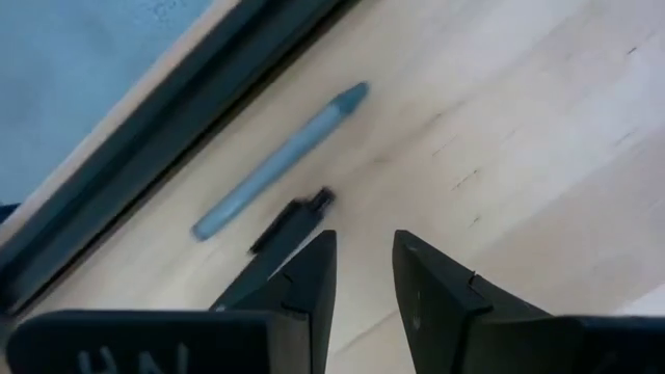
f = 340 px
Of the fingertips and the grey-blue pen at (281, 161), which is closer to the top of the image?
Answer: The grey-blue pen at (281, 161) is closer to the top edge than the fingertips.
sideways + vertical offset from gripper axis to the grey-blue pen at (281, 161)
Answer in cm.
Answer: It's 3.0 cm to the left and 2.3 cm up.
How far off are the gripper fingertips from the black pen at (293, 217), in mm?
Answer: That's about 34 mm.
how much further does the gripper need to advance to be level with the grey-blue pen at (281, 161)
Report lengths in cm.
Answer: About 2.5 cm.
